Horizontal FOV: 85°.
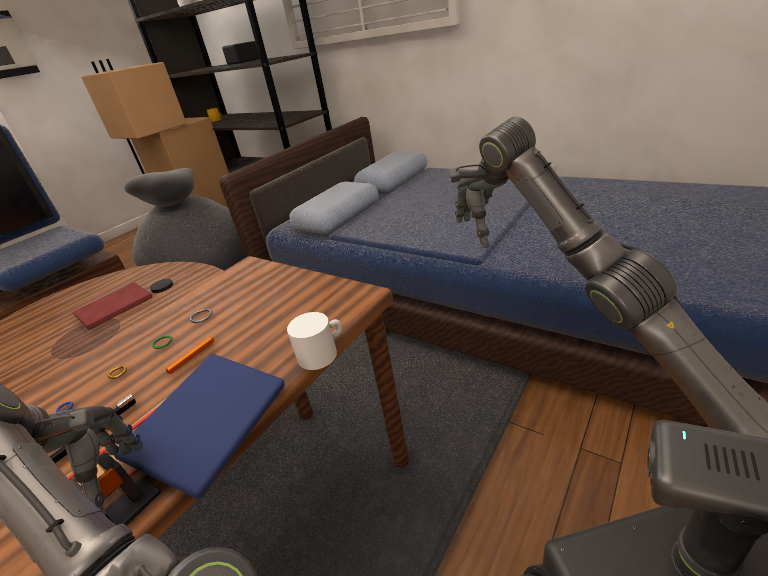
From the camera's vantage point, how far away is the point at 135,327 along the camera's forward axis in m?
1.17

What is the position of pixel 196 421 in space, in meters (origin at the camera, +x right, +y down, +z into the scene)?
(-0.350, 0.249, 0.786)

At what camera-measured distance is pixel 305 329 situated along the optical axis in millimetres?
891

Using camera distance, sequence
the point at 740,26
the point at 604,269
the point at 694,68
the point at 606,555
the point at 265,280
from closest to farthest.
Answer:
the point at 606,555 → the point at 604,269 → the point at 265,280 → the point at 740,26 → the point at 694,68

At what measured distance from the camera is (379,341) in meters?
1.22

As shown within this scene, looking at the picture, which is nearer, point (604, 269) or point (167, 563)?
point (167, 563)

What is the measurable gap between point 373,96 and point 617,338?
2586 millimetres

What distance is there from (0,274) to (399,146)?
2.63 metres

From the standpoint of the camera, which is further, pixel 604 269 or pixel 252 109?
pixel 252 109

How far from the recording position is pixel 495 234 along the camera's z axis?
75.73 inches

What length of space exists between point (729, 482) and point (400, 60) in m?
3.15

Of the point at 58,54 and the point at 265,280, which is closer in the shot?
the point at 265,280

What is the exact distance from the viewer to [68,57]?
3580 millimetres

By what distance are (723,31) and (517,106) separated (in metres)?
1.04

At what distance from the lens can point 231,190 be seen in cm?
226.5

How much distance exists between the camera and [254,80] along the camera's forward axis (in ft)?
12.62

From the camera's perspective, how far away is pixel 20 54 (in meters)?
3.25

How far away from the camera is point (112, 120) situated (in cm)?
296.3

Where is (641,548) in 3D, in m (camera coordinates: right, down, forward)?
(0.357, 0.362, 0.585)

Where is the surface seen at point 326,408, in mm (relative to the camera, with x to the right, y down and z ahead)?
(-248, 520, 1819)

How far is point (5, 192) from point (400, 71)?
99.83 inches

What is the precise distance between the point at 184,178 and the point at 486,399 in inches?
84.73

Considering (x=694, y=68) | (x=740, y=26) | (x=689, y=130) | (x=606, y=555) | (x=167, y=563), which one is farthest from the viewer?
(x=689, y=130)
